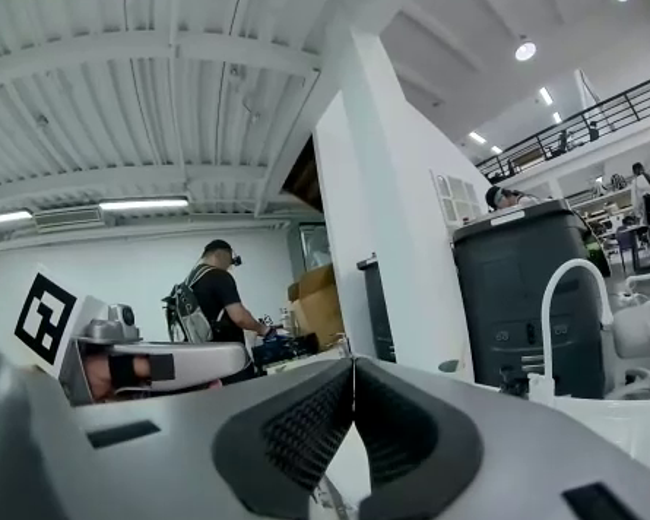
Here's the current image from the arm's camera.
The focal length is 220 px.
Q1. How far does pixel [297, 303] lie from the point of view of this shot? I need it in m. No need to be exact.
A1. It's roughly 1.9 m from the lens.

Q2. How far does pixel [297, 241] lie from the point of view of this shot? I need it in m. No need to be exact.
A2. It's roughly 2.6 m from the lens.

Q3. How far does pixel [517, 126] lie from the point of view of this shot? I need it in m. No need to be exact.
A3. It's roughly 3.6 m from the lens.

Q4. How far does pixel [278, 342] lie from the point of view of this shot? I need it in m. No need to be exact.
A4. It's roughly 1.6 m from the lens.

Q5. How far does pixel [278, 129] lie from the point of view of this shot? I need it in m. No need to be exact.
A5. It's roughly 2.0 m from the lens.

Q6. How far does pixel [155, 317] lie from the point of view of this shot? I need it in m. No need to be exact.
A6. It's roughly 3.1 m from the lens.

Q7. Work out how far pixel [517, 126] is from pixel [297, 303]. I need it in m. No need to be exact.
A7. About 6.3 m.

